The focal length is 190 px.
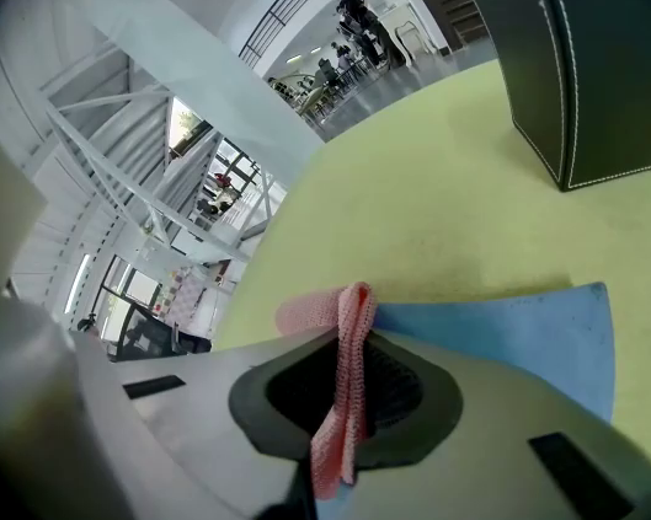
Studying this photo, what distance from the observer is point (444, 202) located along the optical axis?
11.3cm

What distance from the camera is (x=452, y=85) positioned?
0.511 ft

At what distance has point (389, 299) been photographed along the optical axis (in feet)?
0.384

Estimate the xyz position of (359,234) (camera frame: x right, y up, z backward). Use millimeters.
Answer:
(31, 23, -167)

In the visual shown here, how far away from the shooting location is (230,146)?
211.51 inches

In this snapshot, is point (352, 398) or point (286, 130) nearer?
point (352, 398)

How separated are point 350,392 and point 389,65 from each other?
3569mm

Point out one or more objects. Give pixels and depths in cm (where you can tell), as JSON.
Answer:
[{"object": "notebook", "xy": [524, 342]}, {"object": "cloth", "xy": [346, 386], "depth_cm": 9.2}]

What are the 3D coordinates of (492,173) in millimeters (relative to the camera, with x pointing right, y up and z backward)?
(114, 57, -90)

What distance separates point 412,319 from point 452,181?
0.349 ft

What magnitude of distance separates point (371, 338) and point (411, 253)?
2.47 inches

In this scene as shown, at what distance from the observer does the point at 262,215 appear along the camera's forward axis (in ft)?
7.165

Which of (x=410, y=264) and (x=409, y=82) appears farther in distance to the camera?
(x=409, y=82)

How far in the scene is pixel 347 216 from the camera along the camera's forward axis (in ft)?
0.637

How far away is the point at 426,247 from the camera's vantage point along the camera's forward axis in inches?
4.40

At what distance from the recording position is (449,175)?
0.386 ft

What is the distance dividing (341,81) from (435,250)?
5517mm

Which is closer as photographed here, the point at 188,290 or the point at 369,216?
the point at 369,216
